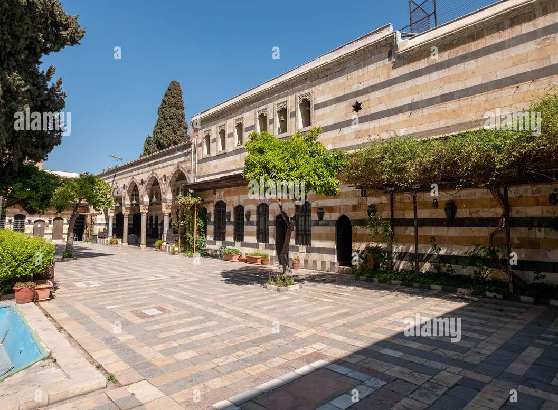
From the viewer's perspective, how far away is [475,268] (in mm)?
10051

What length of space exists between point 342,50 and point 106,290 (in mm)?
13084

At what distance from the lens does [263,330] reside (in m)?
6.33

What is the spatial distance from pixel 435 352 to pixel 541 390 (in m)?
1.44

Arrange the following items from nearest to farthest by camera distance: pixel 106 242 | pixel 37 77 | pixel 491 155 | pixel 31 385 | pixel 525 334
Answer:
pixel 31 385
pixel 525 334
pixel 491 155
pixel 37 77
pixel 106 242

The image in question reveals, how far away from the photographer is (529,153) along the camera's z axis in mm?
7167

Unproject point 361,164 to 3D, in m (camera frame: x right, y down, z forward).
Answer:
(2.63, -1.29, 10.22)

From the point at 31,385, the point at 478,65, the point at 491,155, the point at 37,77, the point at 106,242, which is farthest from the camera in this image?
the point at 106,242

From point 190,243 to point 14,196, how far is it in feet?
31.6

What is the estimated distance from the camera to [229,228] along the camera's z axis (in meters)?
18.8

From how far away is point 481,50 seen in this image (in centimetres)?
1019

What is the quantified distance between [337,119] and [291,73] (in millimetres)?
3993

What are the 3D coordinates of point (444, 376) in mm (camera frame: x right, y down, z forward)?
(2297, 2388, 4388)

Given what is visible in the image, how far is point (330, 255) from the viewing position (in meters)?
14.0

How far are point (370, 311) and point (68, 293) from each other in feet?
28.7

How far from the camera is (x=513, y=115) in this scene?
892 centimetres

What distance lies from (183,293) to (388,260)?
7496 mm

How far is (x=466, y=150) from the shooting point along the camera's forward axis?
313 inches

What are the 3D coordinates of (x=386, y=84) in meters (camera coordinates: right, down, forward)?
(4.11, -4.63, 12.45)

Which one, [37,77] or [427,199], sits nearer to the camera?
[427,199]

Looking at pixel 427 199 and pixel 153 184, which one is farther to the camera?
pixel 153 184

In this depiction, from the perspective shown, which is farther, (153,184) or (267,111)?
(153,184)

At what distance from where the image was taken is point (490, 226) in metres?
9.93
